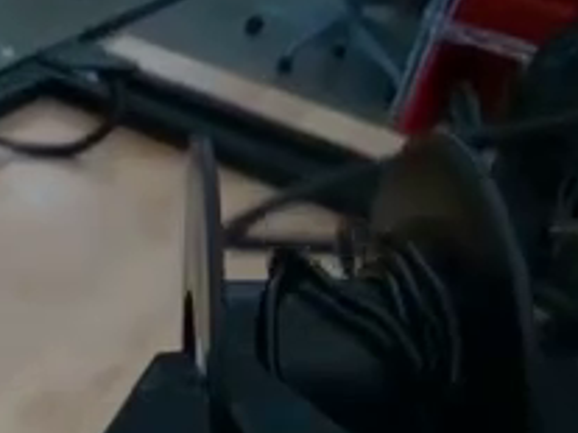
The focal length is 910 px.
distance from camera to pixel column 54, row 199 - 22.9 inches
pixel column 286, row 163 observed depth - 26.8 inches
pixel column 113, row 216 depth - 22.8 inches
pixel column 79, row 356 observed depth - 17.9 inches
